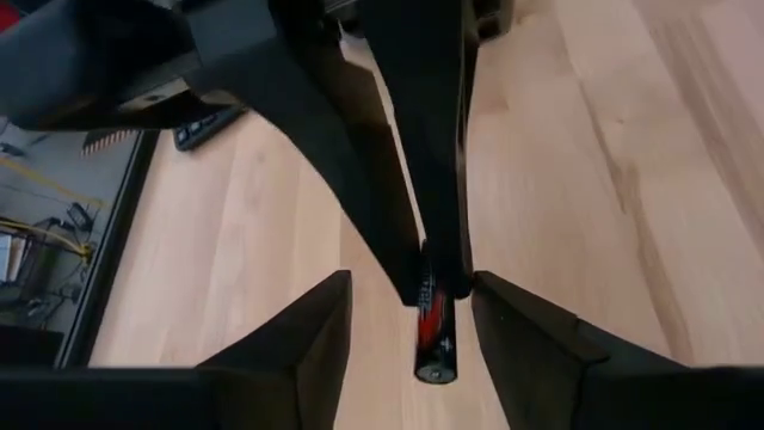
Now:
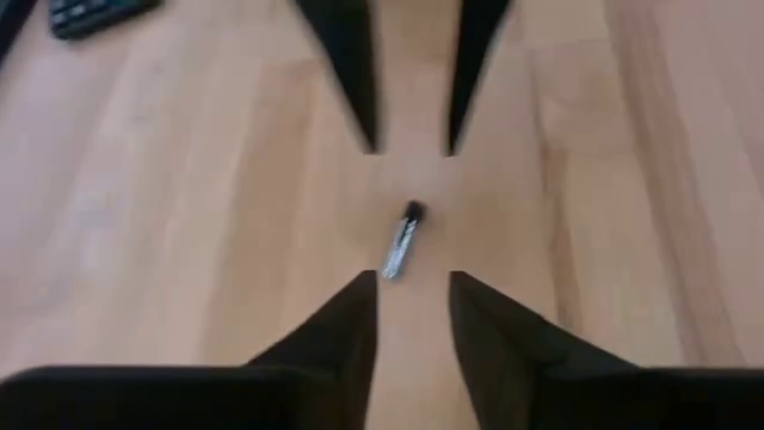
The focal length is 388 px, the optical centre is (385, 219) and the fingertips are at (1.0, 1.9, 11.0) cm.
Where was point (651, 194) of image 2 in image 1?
[733, 189]
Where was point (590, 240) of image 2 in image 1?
[677, 243]
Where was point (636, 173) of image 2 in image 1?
[712, 171]
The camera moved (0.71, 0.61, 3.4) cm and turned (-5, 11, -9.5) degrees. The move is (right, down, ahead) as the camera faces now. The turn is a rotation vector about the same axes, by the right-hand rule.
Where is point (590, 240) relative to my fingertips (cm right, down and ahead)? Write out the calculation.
Same point in image 1: (677, 243)
Lens distortion: small, but the parallax is too slight for a reliable depth
Estimated depth ≈ 18.9 cm
Right of the camera = (x - centre x) · depth / focal length = (590 - 385) · 18.9 / 388 = 10.0 cm
Down from the camera = (y - centre y) · depth / focal length = (240 - 219) · 18.9 / 388 = 1.0 cm
Offset = (right, down, depth) - fingertips = (10.0, 1.0, 18.9) - (1.0, 1.9, 11.0) = (9.0, -0.9, 7.9) cm
Between the fingers? no
